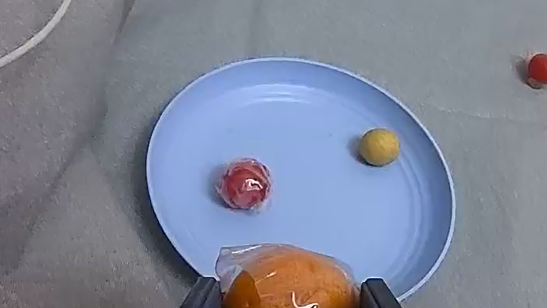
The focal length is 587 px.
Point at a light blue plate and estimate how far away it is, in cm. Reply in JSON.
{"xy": [312, 200], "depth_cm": 38.2}
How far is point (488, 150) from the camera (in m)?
0.45
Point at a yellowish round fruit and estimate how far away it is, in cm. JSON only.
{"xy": [379, 146], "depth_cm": 40.0}
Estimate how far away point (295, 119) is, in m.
0.42
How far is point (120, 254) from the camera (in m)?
0.31
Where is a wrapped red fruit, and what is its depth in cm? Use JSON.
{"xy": [245, 184], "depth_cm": 35.3}
